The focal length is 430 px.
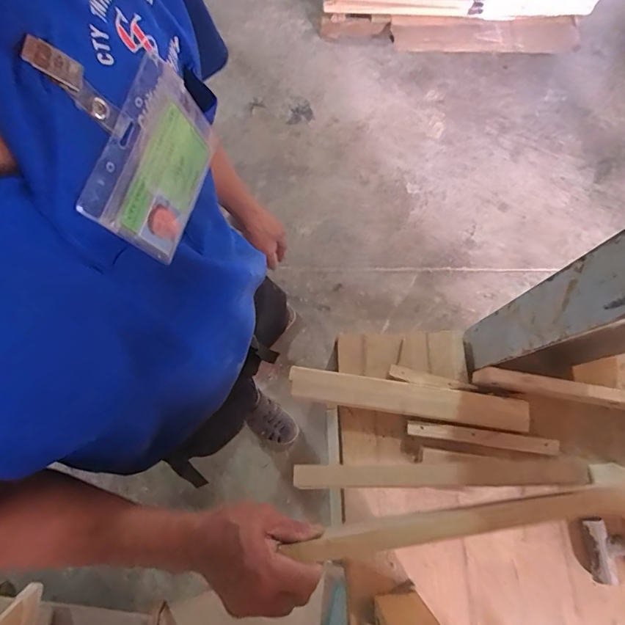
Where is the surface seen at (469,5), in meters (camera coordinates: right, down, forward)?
(0.596, -1.169, 1.626)

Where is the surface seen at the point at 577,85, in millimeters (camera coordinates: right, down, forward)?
(1068, -914, 1719)

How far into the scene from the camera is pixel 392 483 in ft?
1.933

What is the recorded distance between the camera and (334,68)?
67.69 inches

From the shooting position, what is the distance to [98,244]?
238 millimetres

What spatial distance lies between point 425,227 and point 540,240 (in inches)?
16.34

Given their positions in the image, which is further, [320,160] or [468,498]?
[320,160]

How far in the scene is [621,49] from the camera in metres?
1.735

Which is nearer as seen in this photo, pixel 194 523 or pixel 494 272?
pixel 194 523

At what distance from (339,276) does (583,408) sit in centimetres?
94.3

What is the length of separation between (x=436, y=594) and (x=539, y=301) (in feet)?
1.460

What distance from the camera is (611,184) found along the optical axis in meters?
1.590

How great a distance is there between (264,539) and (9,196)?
37.5 cm

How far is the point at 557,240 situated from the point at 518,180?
265 millimetres

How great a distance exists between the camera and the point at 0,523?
347 mm

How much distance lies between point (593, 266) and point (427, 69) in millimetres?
1635

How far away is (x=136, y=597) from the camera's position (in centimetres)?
123.9

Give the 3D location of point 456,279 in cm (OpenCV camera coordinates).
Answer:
(50.8, -11.8, 150.7)

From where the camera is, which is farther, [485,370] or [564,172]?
[564,172]

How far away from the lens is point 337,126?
1.665 m

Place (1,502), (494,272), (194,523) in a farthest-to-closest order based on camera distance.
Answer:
(494,272), (194,523), (1,502)

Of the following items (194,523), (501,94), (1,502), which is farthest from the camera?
(501,94)

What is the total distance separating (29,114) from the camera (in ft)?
0.614
